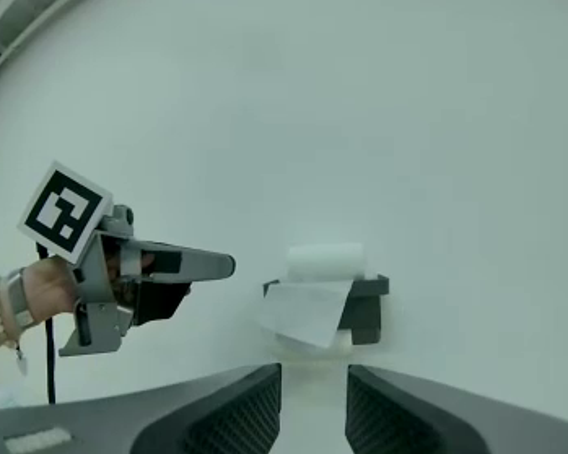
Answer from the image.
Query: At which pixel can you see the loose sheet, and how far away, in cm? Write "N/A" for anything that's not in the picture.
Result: <303, 311>, 28.5 cm
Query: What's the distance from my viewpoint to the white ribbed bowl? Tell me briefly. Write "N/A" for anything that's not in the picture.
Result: N/A
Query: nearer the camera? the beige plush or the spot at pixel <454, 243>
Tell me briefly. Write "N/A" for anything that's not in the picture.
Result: N/A
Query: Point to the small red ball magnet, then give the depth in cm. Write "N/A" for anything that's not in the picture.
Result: N/A
